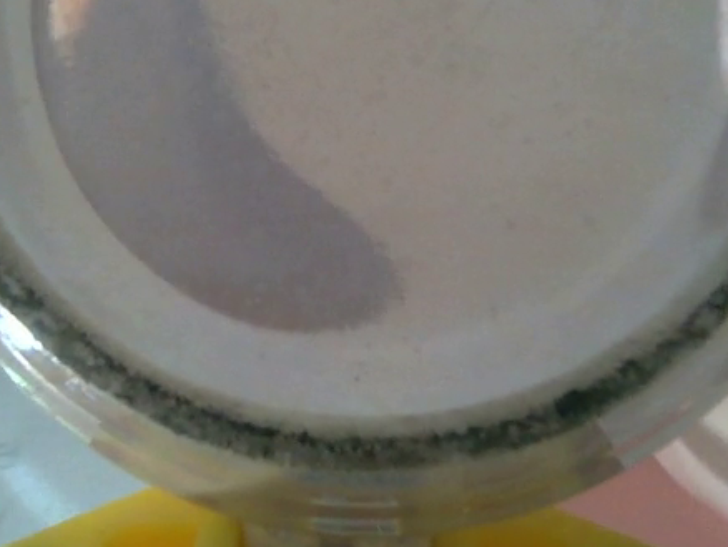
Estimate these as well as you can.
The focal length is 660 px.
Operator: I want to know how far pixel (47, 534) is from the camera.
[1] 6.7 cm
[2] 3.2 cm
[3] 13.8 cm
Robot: 1
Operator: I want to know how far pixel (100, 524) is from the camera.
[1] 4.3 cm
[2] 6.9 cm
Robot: 2
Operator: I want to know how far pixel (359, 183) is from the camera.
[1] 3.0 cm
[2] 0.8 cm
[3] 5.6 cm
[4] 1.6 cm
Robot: 3
